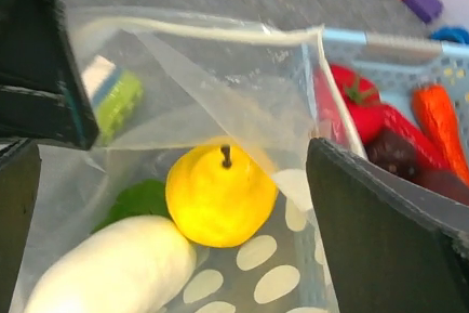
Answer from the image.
Prompt: What forward advance puts the fingertips level with the orange carrot at x=433, y=108?
Options: 0.116 m | 0.200 m | 0.345 m | 0.067 m
Response: 0.200 m

Prompt: Check whether the orange carrot at x=433, y=108 lies right of the TCP.
Options: Yes | No
Response: Yes

Prompt: How far is the yellow fruit at x=219, y=190 beyond where the jaws currently end, along the gripper axis?
Options: 0.112 m | 0.065 m
Response: 0.065 m

Prompt: Is the basket at x=401, y=62 sitting left or right of the fingertips?
Options: left | right
Response: right

